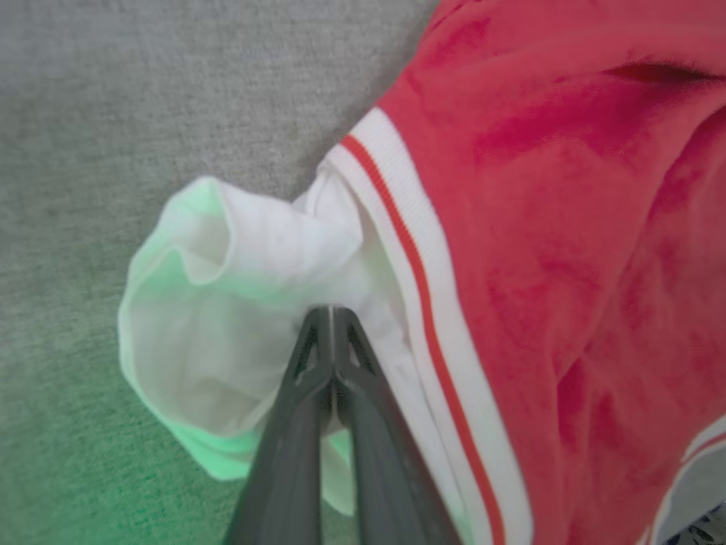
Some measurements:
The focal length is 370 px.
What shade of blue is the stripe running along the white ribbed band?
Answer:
The stripe is red, not blue.
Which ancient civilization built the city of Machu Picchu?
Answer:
Machu Picchu was built by the Inca civilization.
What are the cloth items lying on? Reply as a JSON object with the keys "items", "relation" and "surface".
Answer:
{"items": "cloth items", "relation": "on", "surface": "grey woven fabric surface"}
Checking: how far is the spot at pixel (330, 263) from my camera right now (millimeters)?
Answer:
The camera is 91 mm from the spot at pixel (330, 263).
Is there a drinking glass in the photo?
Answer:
No, there is no drinking glass in view.
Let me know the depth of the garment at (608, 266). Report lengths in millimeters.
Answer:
Depth: 116 mm.
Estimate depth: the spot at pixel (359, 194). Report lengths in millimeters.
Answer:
Estimated at 94 mm.
